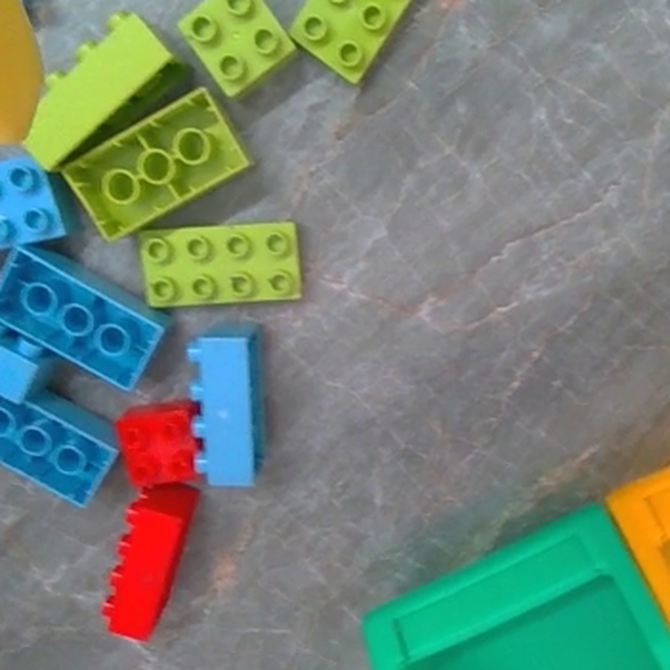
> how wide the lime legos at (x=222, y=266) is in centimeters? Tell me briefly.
Somewhere near 3 cm.
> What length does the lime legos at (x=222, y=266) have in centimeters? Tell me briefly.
7 cm, roughly.
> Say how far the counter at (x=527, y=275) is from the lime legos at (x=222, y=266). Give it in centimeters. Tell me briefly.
roughly 13 cm
